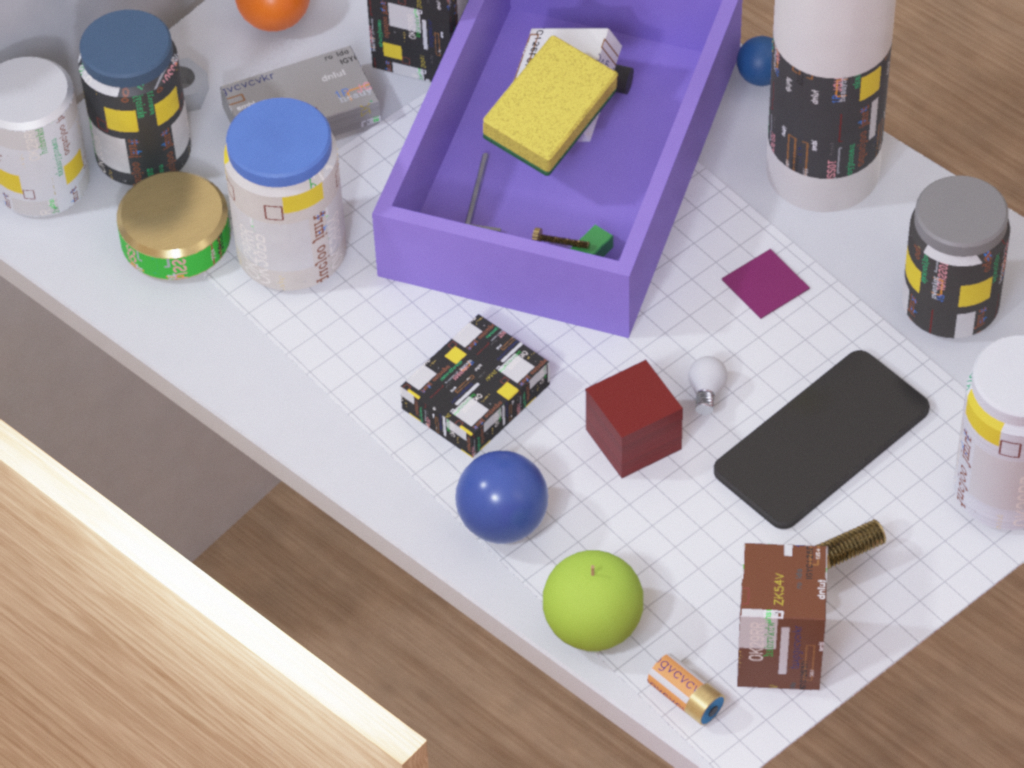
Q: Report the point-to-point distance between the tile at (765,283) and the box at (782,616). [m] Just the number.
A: 0.4
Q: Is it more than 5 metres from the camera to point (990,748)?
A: no
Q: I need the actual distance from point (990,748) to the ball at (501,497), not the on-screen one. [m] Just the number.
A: 0.9
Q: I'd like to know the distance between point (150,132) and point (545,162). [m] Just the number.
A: 0.3
